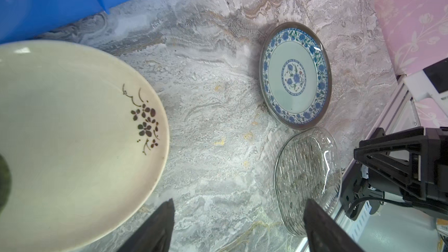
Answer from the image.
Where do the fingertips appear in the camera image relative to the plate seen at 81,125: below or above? In the camera image, the fingertips are below the plate seen at 81,125.
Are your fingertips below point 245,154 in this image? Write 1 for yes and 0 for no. 1.
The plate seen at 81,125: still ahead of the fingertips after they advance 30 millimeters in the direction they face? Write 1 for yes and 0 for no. 1
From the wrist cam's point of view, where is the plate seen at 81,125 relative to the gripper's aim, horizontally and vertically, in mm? Aligning the claw with the plate seen at 81,125 in the end effector's frame takes 139 millimeters to the left and 7 millimeters up.
